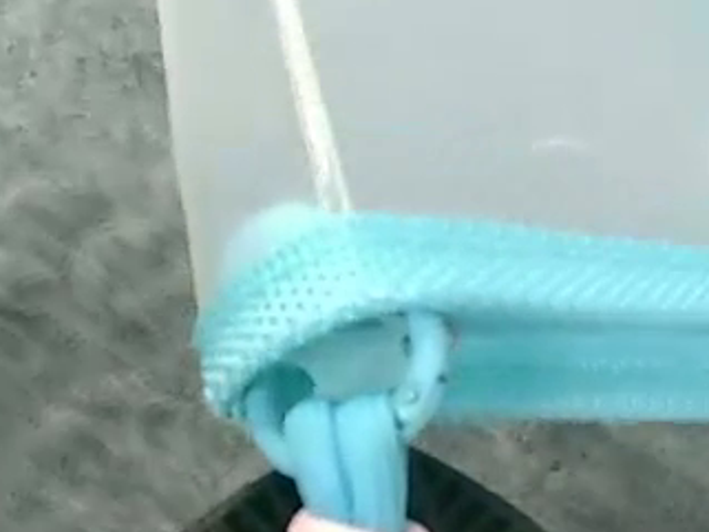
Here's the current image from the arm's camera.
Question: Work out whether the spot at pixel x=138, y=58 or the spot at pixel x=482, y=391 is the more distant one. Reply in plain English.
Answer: The spot at pixel x=138, y=58 is the more distant one.

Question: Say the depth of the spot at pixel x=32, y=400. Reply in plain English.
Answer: It's roughly 0.198m from the lens.

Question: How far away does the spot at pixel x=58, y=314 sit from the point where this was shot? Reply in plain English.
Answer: Its depth is about 0.204m.

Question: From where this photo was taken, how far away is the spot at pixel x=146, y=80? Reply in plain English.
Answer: 0.220m from the camera.

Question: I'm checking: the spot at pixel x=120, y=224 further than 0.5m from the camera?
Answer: no

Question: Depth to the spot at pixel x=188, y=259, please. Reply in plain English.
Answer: That's 0.208m.

